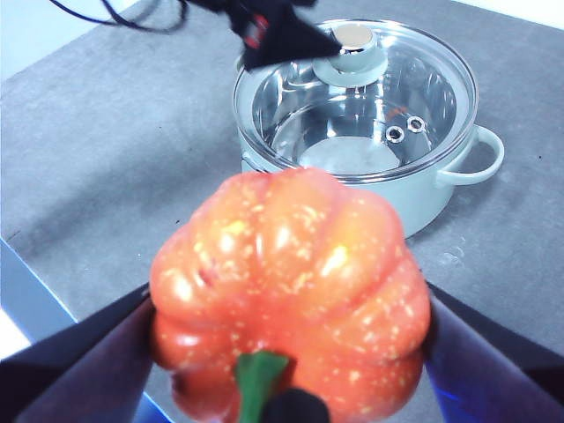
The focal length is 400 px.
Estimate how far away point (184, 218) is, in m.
0.498
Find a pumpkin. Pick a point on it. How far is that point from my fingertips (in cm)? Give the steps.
Where the fingertips would meet: pixel (288, 286), depth ≈ 13.4 cm
Pumpkin: pixel (291, 300), depth ≈ 8.4 cm
Ahead = object depth − fingertip depth = 8.4 − 13.4 = -5.0 cm
Right of the fingertips ≈ 0.1 cm
Down from the fingertips ≈ -0.7 cm
Total distance = √(ahead² + right² + down²) = √((-5.0)² + 0.1² + (-0.7)²) = 5.0 cm
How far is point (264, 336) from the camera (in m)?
0.087
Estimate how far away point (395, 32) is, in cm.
43.7
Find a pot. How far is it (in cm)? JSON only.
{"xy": [401, 198], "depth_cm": 35.9}
